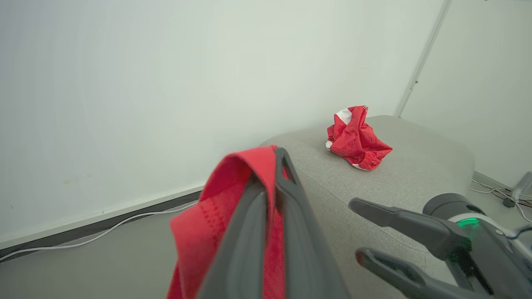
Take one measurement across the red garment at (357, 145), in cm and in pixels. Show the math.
Real size ~ 16.4 cm
Endpoints: (338, 112), (372, 169)
Size in pixels = sqrt((372 - 338)**2 + (169 - 112)**2) = 66 px
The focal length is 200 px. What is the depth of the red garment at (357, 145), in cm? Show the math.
Depth = focal length * real size / size in pixels = 200 * 16.4 / 66 = 49.7 cm
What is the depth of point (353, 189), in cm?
43.8
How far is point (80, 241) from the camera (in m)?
0.503
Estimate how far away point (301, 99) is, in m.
0.838
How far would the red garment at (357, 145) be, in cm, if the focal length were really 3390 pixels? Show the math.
Depth = focal length * real size / size in pixels = 3390 * 16.4 / 66 = 842.4 cm
